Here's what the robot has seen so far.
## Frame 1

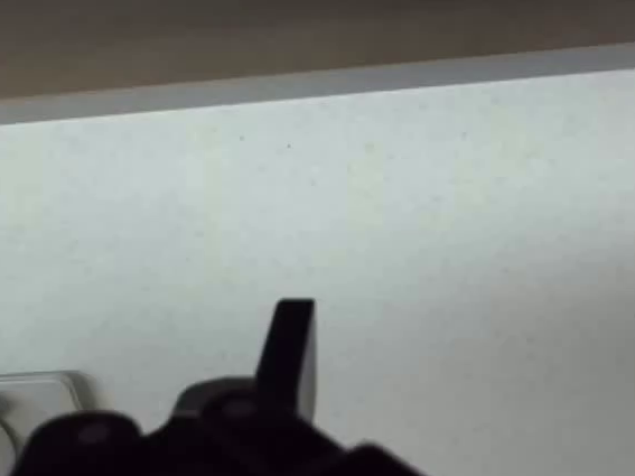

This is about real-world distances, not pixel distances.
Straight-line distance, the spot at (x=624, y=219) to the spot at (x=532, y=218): 1.8 inches.
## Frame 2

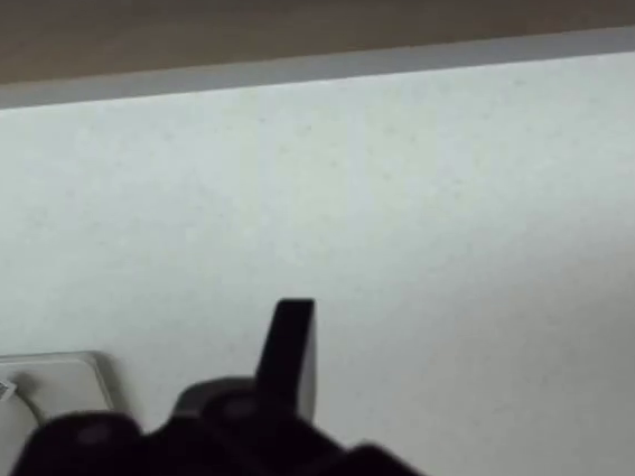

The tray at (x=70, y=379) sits 19.5 inches from the camera.
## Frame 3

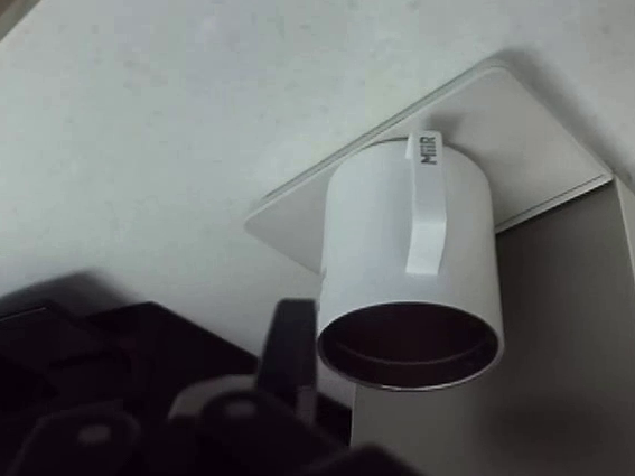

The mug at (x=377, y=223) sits 14.3 inches from the camera.
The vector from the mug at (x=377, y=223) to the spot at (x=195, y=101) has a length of 4.9 inches.
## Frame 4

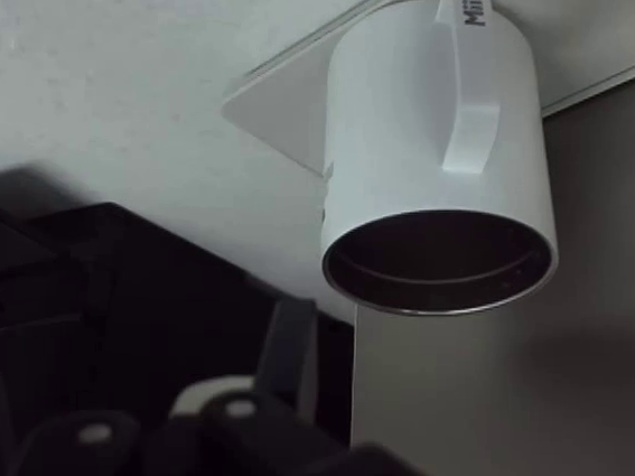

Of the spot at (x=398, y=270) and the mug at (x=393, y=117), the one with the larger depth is the spot at (x=398, y=270).
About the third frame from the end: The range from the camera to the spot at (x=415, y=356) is 18.5 inches.
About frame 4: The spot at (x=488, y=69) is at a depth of 9.9 inches.
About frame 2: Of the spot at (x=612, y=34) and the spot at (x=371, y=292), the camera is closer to the spot at (x=612, y=34).
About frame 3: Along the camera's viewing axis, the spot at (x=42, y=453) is 4.2 inches out.
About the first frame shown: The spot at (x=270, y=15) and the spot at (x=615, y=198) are 15.1 inches apart.
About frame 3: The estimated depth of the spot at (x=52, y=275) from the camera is 22.1 inches.
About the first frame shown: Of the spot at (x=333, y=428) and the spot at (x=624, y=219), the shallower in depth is the spot at (x=624, y=219).
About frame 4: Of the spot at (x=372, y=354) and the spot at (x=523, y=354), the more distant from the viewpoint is the spot at (x=372, y=354).
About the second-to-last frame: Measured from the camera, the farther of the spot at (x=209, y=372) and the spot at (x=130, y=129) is the spot at (x=209, y=372).
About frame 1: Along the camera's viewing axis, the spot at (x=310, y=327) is 5.6 inches out.
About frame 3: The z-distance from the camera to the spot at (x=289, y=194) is 17.4 inches.
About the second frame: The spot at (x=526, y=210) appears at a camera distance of 16.3 inches.
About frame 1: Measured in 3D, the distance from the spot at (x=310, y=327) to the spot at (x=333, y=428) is 14.5 inches.
